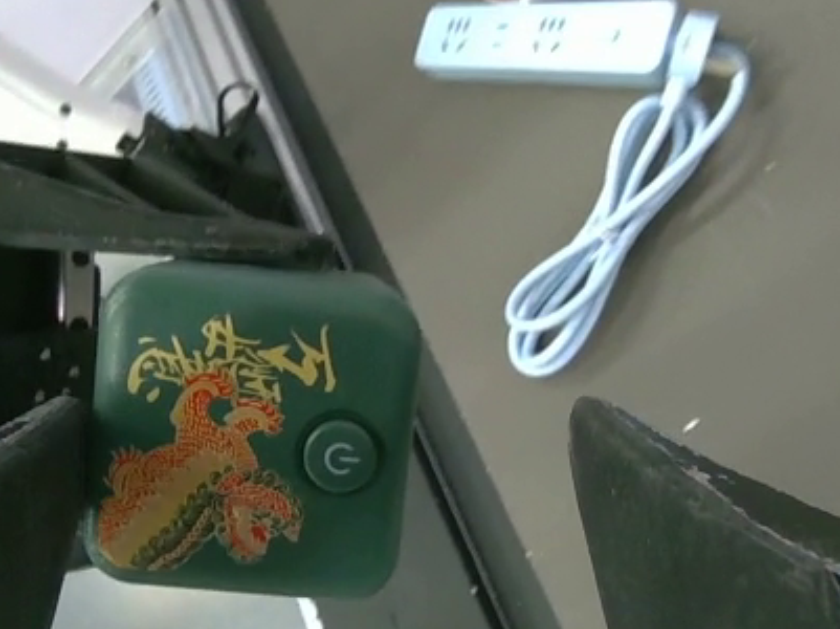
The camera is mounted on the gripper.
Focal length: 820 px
If this photo were printed mirror-reversed across a two-page spread, which page would the white power strip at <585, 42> be on, right or left?
left
If the image were spun half a turn in its own plane, would the round power button at <338, 451> lie to the left or right of the white power strip?
right
Using a camera frame where z increases straight out from the lens, is the z value of the white power strip larger than that of the round power button at <338, 451>?
yes
